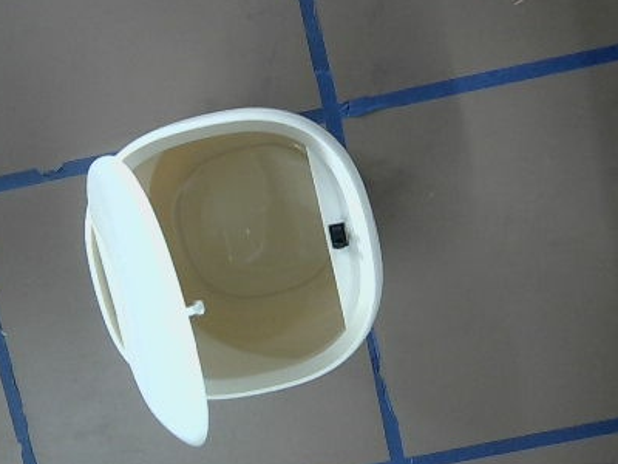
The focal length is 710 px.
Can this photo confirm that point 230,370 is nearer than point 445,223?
Yes

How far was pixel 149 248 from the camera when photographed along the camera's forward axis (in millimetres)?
280

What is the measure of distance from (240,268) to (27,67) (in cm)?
18.1

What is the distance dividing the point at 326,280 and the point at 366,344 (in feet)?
0.17

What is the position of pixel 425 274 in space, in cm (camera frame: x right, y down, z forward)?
(7.5, 2.7, 45.7)

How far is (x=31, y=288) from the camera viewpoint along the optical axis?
0.46 metres

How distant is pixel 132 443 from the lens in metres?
0.48

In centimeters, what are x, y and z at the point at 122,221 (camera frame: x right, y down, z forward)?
(-7.5, -0.4, 28.9)

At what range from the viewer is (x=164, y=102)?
1.452ft

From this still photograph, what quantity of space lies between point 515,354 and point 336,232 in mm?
207

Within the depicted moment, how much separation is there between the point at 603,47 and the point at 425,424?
10.38 inches

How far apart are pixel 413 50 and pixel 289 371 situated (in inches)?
8.56

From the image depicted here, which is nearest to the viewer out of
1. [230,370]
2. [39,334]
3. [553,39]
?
[230,370]

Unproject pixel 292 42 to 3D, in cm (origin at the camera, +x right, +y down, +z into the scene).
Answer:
(-1.0, -11.6, 43.6)

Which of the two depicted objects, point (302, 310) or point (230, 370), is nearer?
point (230, 370)

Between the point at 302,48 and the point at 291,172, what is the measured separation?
0.249 feet

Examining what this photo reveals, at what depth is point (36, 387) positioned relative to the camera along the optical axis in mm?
473

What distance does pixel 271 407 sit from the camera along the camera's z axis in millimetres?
473

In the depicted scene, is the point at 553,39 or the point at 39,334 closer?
the point at 553,39

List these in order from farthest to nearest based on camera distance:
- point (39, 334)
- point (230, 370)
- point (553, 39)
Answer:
point (39, 334)
point (553, 39)
point (230, 370)

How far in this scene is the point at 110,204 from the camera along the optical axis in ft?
0.96

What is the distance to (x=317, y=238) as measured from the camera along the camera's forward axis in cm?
45.0

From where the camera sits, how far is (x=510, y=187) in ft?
1.47
